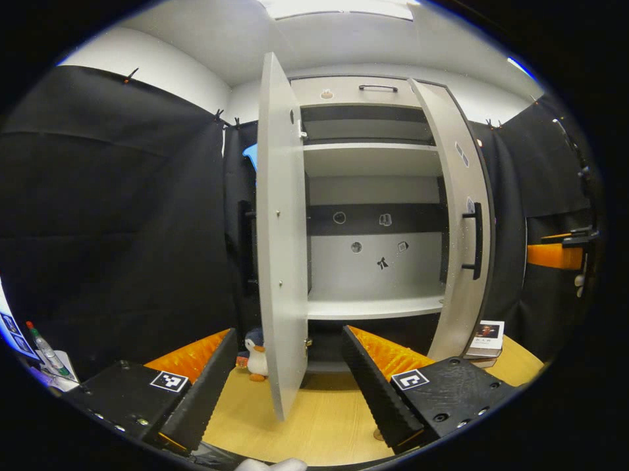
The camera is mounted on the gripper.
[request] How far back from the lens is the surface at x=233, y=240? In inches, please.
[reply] roughly 43.5 inches
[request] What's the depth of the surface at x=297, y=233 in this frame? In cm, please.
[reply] roughly 35.5 centimetres
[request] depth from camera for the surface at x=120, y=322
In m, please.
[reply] roughly 0.459 metres
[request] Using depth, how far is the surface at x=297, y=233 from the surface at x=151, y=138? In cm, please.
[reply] roughly 81.9 centimetres
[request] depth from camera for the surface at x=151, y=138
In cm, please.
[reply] roughly 58.6 centimetres
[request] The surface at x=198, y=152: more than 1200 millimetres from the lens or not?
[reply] no
